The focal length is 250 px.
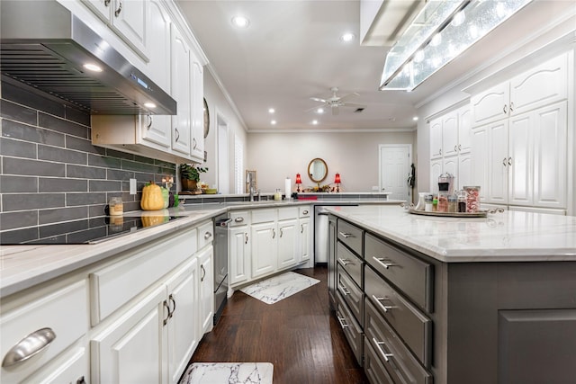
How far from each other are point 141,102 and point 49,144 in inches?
17.5

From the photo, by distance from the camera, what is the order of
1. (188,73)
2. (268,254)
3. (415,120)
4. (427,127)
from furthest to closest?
(415,120) > (427,127) > (268,254) > (188,73)

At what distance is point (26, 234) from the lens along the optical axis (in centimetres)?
97

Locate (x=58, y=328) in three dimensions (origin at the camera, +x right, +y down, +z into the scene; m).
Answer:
(-0.51, 0.31, 0.56)

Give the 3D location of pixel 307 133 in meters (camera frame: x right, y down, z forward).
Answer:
(0.53, -1.62, 6.89)

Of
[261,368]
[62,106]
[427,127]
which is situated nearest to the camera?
[62,106]

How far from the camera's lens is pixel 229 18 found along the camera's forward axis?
2340 millimetres

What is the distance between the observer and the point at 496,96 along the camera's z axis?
9.13ft

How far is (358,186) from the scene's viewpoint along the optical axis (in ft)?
23.0

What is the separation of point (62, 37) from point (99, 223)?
0.83 metres

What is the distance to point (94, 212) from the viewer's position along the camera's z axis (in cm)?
142

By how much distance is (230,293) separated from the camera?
8.29 feet

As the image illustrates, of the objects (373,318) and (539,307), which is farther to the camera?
(373,318)

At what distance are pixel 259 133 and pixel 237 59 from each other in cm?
375

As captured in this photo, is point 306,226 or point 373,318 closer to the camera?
point 373,318

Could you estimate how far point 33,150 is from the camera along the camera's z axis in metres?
1.08

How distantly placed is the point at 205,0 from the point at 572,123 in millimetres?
3229

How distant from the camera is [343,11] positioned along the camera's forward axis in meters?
2.23

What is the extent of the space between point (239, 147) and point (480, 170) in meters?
4.27

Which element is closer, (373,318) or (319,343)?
(373,318)

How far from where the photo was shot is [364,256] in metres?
1.27

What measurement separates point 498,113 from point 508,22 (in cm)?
87

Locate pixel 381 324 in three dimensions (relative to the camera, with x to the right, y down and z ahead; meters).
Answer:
(0.40, 0.57, 1.06)
